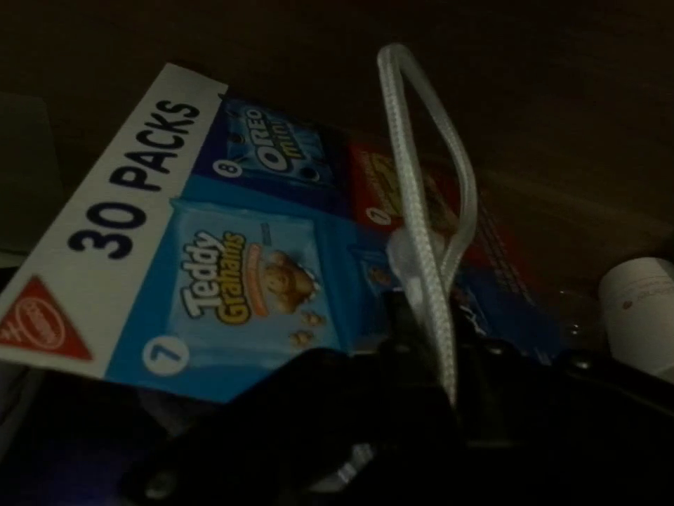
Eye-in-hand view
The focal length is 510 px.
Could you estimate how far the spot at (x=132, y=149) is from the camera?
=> 9.4 inches
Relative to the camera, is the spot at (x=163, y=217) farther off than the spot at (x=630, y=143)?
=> Nope
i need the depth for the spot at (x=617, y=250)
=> 15.8 inches
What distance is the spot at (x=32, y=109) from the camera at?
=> 13.7 inches
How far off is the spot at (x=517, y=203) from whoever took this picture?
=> 15.0 inches
